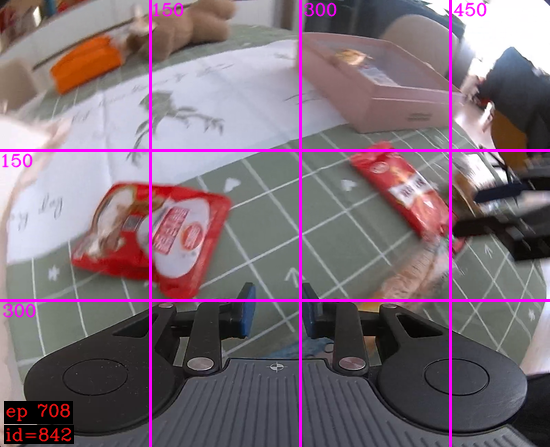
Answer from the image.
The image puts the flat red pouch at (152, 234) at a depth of 16.7 cm.
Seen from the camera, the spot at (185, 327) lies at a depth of 8.6 cm.
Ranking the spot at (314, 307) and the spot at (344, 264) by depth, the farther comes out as the spot at (344, 264).
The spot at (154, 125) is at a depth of 26.7 cm.
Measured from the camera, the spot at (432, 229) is 20.1 cm away.
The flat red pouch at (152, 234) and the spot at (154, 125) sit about 17.1 cm from each other.
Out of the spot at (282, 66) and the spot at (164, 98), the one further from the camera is the spot at (282, 66).
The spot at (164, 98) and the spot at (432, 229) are 36.1 cm apart.
